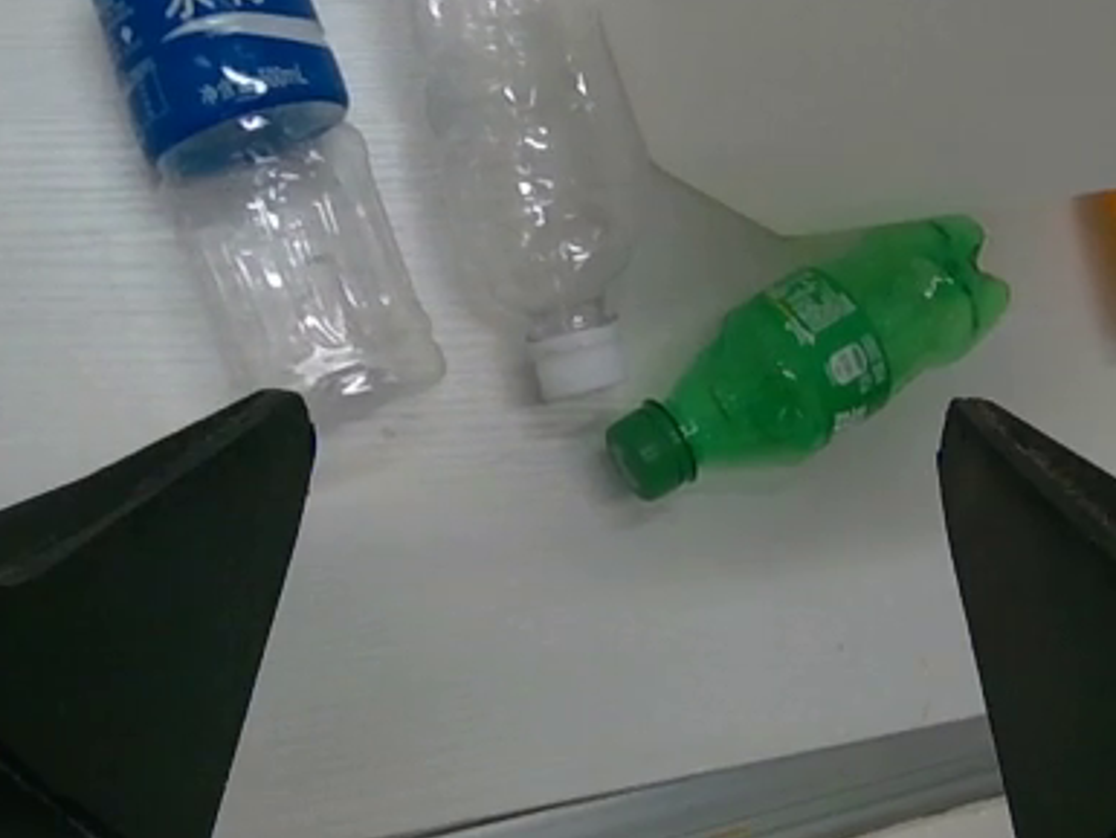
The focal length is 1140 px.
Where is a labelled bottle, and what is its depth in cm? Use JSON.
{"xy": [227, 71], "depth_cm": 32.9}
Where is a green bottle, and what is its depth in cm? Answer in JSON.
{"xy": [807, 361], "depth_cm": 38.6}
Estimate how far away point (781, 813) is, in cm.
42.5
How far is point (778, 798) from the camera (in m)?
0.42
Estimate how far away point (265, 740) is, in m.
0.36
